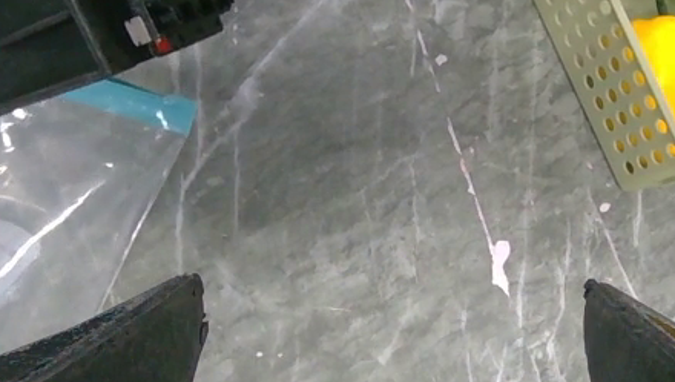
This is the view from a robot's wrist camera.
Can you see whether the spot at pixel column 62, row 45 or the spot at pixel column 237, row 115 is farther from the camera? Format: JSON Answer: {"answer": "spot at pixel column 237, row 115"}
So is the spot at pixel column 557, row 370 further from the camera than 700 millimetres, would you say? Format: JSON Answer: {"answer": false}
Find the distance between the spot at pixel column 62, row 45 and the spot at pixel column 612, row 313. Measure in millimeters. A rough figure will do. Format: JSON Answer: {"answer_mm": 220}
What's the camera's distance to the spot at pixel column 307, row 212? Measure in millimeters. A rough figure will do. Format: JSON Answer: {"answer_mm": 386}
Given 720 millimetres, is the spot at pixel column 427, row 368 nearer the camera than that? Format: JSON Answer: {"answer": true}
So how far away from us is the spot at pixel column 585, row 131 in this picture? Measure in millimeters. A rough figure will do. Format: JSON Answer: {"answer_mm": 423}
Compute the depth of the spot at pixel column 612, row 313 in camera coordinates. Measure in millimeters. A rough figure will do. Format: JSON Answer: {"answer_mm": 120}
